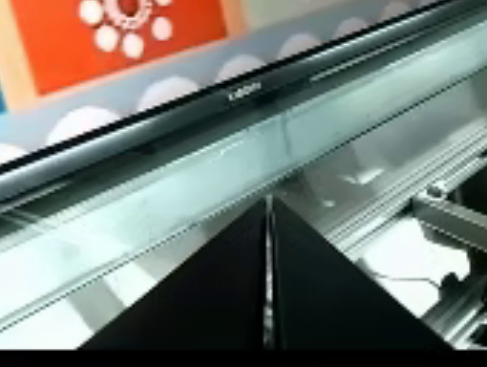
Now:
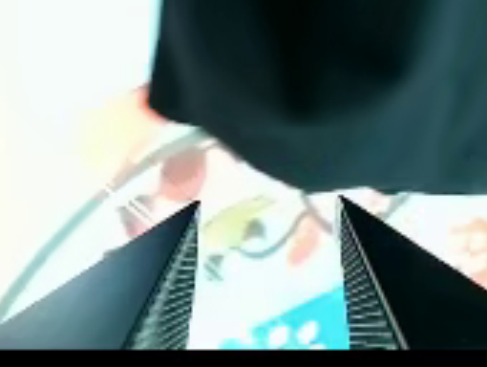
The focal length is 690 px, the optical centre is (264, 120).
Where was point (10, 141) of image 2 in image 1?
out of view
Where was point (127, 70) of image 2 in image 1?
out of view
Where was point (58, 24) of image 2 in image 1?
out of view
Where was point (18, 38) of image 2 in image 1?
out of view
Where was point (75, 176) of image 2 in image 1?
out of view
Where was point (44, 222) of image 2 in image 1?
out of view
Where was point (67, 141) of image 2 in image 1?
out of view
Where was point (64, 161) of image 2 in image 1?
out of view
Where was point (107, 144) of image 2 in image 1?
out of view
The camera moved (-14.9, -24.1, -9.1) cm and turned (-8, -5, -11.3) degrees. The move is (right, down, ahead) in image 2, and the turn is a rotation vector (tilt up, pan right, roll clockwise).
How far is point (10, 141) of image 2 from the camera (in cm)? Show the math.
Match in image 1: out of view, so can't triangulate
Estimated depth ≈ 27.7 cm
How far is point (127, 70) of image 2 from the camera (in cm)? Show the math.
Match in image 1: out of view, so can't triangulate
Estimated depth ≈ 29.7 cm
